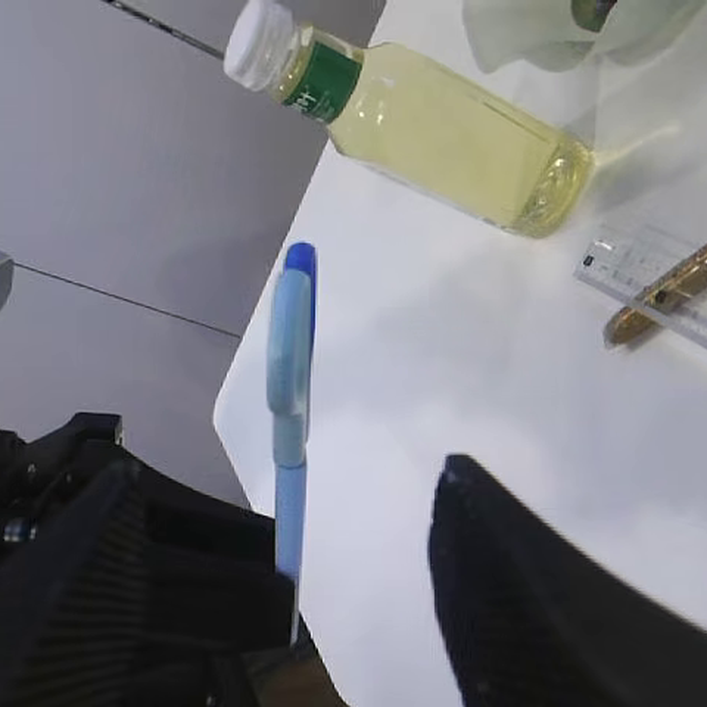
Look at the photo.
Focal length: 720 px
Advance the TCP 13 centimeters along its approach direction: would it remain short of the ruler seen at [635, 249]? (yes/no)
yes
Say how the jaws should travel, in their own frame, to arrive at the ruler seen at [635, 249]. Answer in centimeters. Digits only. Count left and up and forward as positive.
(-17.6, -4.0, 23.4)
